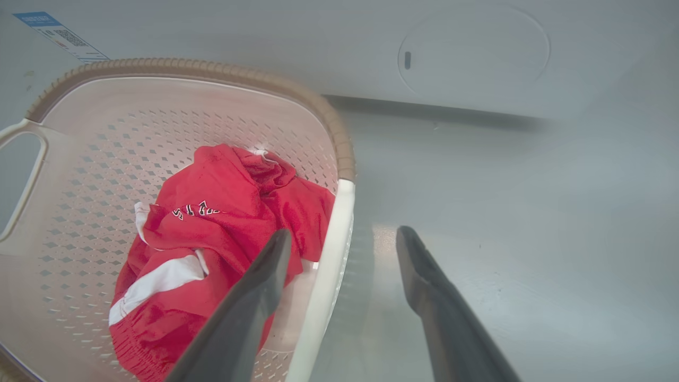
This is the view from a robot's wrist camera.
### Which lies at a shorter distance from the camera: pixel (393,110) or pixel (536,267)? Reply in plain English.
The nearer one is pixel (536,267).

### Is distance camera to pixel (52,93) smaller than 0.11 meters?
no

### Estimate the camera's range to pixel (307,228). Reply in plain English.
0.223 meters.

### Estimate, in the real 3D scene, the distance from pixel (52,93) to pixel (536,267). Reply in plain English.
About 0.393 meters apart.

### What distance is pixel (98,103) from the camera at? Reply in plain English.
0.204 meters.

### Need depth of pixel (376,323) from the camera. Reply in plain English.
The depth is 0.228 meters.

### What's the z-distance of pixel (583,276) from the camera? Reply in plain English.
Roughly 0.198 meters from the viewpoint.

